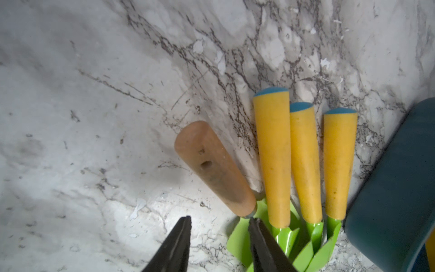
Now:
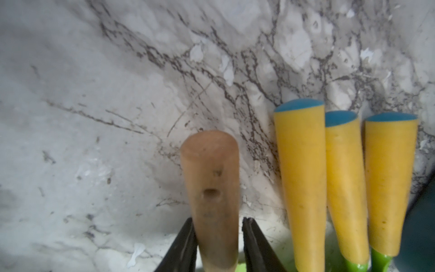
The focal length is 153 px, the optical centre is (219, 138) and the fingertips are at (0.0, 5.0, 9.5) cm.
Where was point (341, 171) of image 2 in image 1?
[301, 147]
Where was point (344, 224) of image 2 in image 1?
[303, 190]
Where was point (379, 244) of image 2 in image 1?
[331, 211]
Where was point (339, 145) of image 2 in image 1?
[299, 127]
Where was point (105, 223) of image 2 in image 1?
[115, 178]
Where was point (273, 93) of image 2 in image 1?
[255, 84]
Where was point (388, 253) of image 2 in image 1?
[337, 217]
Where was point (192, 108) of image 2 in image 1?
[192, 89]
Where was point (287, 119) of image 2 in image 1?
[261, 101]
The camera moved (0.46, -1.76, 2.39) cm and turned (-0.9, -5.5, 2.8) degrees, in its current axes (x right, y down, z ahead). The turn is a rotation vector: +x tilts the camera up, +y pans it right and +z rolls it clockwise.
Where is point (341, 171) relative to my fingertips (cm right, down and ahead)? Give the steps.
Match in image 1: (301, 147)
Lens distortion: small
With the camera's turn undone = (301, 147) rotated by (0.9, 5.5, -2.8) degrees = (321, 140)
Parallax in y = 140 − 171 = -31 px
Pixels from centre = 140 − 138 = 2 px
Depth = (focal length × move down − pixels from centre × move ahead) / parallax = (153 × (-1.76) − 2 × 2.39) / (-31) = (-269.28 − 4.78) / (-31) = -274.06 / (-31) = 8.8 cm
Right of the camera = (x − centre x) × depth / focal length = (341 − 219) × 8.8 / 153 = 7.0 cm
Down from the camera = (y − centre y) × depth / focal length = (171 − 138) × 8.8 / 153 = 1.9 cm
From the fingertips = (right, down, depth) − fingertips = (7.0, 1.9, 8.8) − (0.0, 5.0, 9.5) = (7.0, -3.1, -0.7) cm
Between the fingers? no
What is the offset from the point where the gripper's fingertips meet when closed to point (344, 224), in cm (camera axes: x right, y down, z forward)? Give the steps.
Match in image 1: (303, 190)
Lens distortion: small
With the camera's turn undone = (303, 190) rotated by (0.9, 5.5, -2.8) degrees = (325, 186)
Parallax in y = 186 − 224 = -38 px
Pixels from centre = 186 − 138 = 48 px
Depth = (focal length × move down − pixels from centre × move ahead) / parallax = (153 × (-1.76) − 48 × 2.39) / (-38) = (-269.28 − 114.72) / (-38) = -384 / (-38) = 10.1 cm
Right of the camera ≈ 8.3 cm
Down from the camera ≈ 5.3 cm
From the fingertips = (right, down, depth) − fingertips = (8.3, 5.3, 10.1) − (0.0, 5.0, 9.5) = (8.3, 0.3, 0.6) cm
Between the fingers? no
